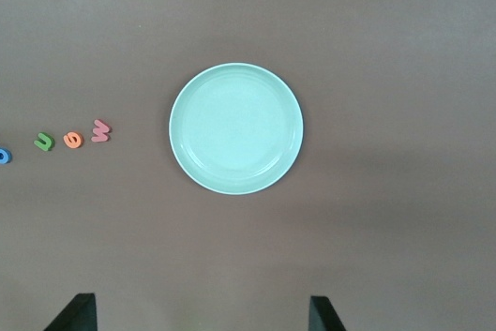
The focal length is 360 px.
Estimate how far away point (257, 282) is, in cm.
64.8
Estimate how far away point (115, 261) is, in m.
0.640
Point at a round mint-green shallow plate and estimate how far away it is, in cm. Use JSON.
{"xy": [237, 118], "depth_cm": 55.5}
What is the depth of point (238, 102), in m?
0.547
